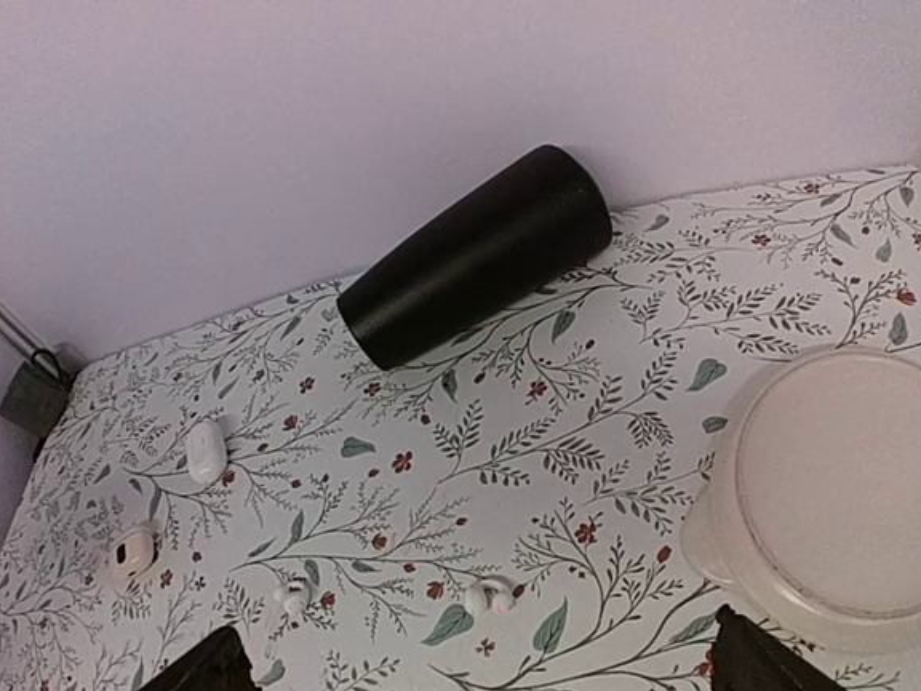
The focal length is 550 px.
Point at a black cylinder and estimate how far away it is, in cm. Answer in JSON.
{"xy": [533, 223], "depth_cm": 37.9}
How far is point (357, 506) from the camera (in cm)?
37.1
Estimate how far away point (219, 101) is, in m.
0.400
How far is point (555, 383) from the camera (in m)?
0.377
